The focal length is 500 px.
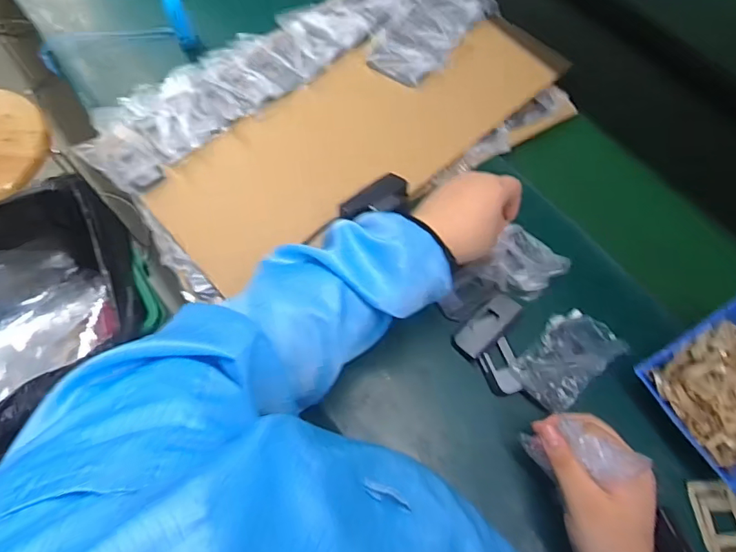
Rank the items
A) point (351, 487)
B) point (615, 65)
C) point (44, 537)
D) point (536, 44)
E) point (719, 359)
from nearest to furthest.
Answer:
point (44, 537)
point (351, 487)
point (719, 359)
point (536, 44)
point (615, 65)

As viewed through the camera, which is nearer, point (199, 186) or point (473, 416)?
point (473, 416)

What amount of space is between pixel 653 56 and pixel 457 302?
0.51 m

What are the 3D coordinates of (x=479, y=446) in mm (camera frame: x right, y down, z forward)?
(105, 159, 474)

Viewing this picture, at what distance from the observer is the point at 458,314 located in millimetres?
508

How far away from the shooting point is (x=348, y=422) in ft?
1.59

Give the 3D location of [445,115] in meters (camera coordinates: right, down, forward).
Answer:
(0.094, -0.195, 0.601)

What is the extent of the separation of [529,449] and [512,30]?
520mm

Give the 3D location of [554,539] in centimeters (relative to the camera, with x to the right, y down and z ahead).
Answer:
(16.0, 22.5, 43.5)

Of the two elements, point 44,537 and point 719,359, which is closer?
point 44,537

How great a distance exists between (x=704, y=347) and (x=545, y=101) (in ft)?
1.09

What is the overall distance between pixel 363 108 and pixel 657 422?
1.501 ft

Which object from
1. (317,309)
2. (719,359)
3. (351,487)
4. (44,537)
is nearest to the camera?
(44,537)

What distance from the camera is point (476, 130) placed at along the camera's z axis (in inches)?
23.13

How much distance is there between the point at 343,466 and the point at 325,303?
0.13 meters

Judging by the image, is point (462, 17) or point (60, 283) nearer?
point (462, 17)

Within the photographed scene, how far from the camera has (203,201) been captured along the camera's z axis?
565 millimetres

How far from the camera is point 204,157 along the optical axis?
1.897ft

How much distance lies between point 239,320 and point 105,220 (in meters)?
0.48

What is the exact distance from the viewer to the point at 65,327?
2.779 ft

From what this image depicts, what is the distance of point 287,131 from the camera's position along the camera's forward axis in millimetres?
600

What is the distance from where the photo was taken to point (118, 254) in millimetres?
708

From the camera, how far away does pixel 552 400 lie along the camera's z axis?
463 millimetres
